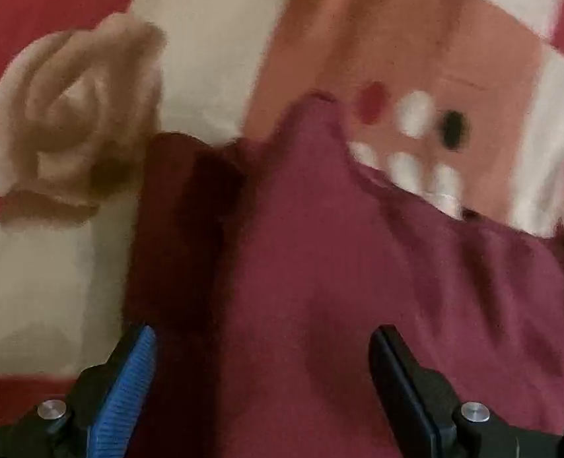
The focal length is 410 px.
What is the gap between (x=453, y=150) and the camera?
313 mm

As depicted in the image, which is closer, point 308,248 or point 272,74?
point 308,248

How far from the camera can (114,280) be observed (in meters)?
0.175

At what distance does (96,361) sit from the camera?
14.8 centimetres

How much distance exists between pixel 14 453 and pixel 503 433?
0.097 m

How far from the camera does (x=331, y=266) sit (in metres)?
0.175

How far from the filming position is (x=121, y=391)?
0.087 m

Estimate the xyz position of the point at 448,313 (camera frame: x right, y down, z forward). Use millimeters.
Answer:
(90, 45, 203)

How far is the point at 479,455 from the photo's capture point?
2.42 inches

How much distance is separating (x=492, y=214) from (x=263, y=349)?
276mm

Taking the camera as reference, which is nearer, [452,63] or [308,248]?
[308,248]

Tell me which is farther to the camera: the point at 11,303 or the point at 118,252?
the point at 118,252

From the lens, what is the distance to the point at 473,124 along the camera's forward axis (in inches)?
12.30

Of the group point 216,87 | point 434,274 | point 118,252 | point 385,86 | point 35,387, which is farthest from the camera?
point 385,86

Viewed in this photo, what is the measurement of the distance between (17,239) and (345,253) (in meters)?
0.158

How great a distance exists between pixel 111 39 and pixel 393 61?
0.195m

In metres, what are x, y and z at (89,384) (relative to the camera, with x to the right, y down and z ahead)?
(-0.045, 0.037, 0.083)

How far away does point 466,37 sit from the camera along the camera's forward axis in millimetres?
278

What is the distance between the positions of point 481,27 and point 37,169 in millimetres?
337

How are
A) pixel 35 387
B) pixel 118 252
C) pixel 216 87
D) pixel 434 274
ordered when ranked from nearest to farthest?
pixel 35 387 < pixel 118 252 < pixel 434 274 < pixel 216 87

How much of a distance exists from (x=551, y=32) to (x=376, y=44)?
20.2 cm

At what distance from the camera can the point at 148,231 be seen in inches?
6.50

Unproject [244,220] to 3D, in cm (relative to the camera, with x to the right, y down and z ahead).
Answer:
(-1.5, -0.4, 16.4)
